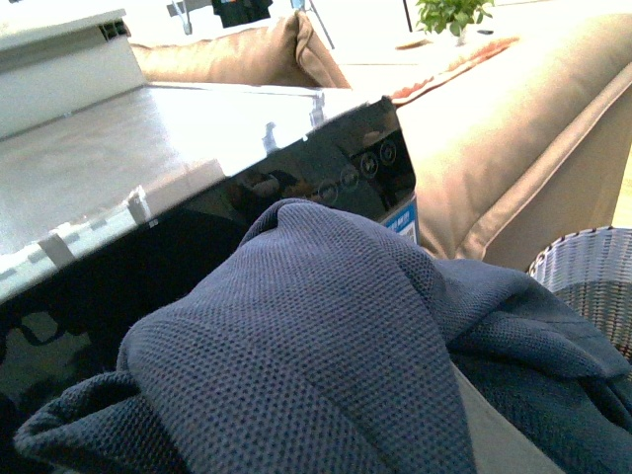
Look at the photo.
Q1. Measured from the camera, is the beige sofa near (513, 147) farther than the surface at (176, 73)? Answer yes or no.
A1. No

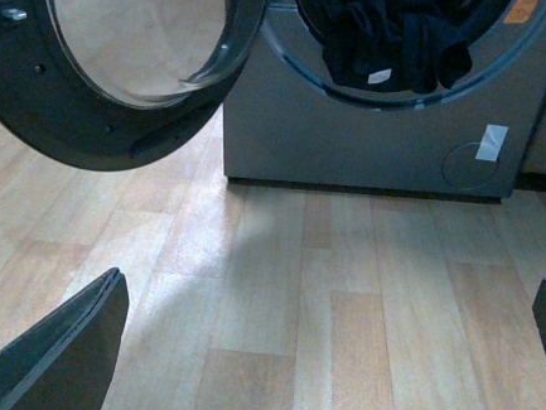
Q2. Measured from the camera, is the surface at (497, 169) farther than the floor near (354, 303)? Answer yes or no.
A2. Yes

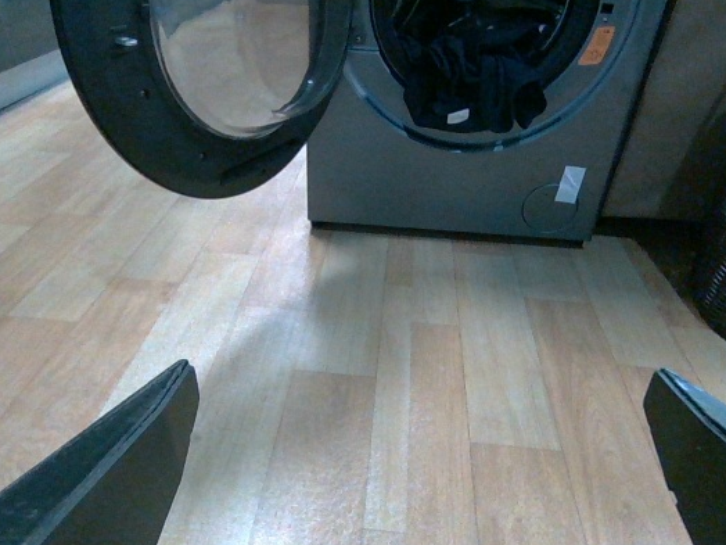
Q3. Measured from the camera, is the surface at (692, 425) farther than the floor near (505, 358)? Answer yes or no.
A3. No

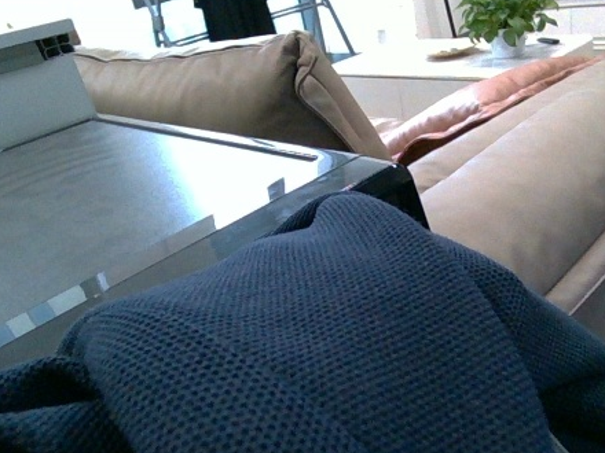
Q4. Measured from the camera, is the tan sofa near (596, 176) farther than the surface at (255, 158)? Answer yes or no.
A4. Yes

